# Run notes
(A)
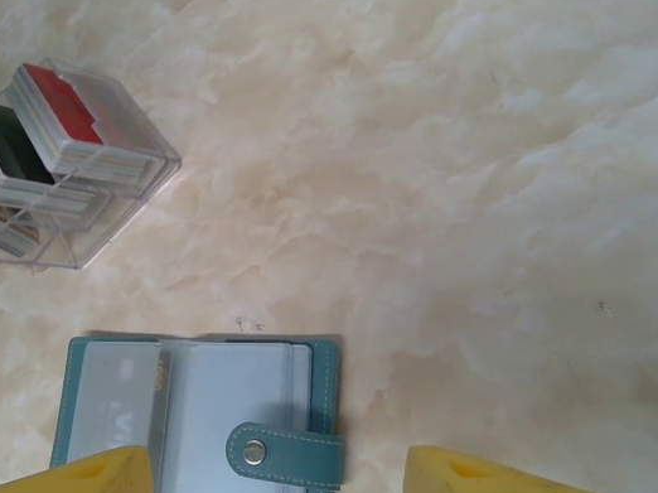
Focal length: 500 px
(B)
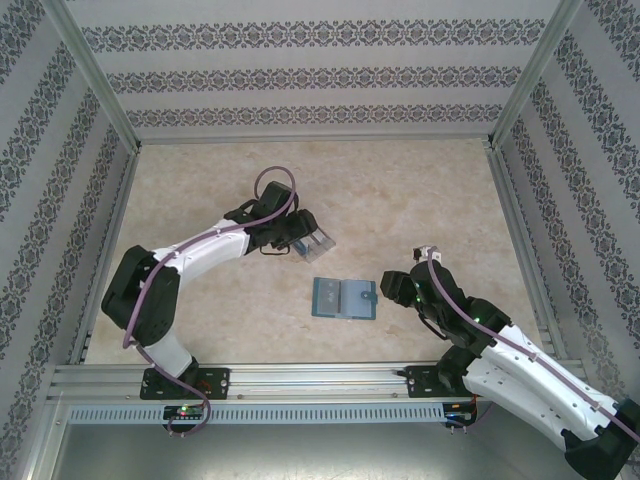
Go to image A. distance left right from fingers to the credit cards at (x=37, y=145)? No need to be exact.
13 cm to the left

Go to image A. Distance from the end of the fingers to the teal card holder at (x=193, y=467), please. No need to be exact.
approximately 15 cm

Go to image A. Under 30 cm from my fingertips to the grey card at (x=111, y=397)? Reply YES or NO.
YES

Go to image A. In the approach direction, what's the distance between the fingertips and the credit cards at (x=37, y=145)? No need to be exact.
approximately 20 cm

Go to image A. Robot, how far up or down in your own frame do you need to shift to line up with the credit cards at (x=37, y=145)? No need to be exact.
2 cm up

